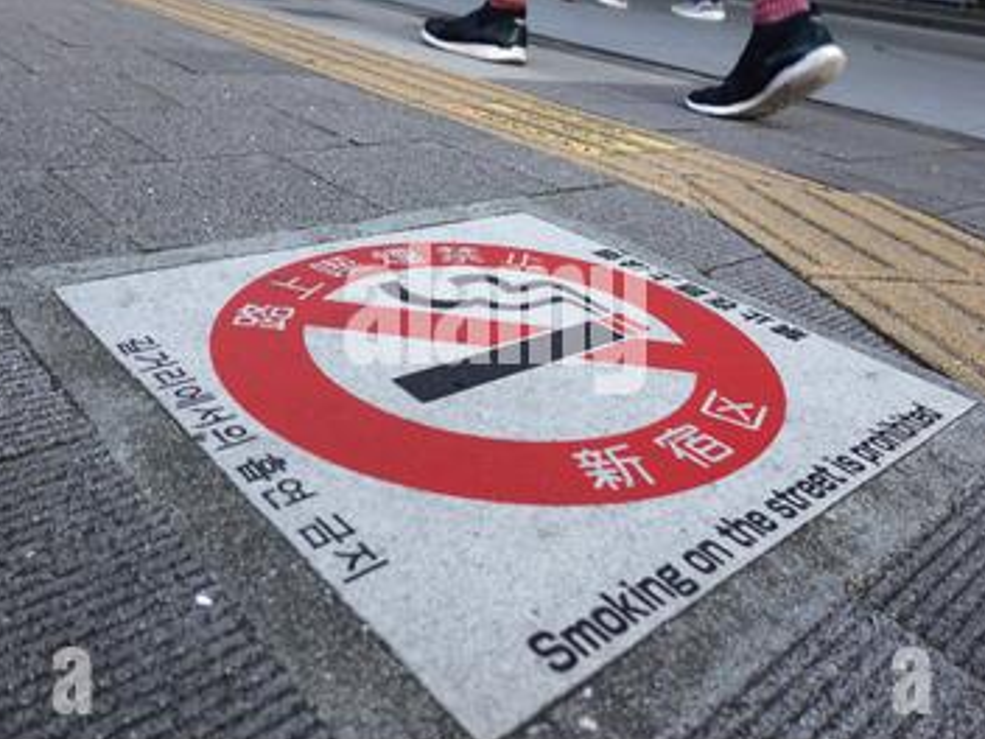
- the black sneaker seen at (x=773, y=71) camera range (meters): 1.826
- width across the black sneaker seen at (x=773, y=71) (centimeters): 12.3
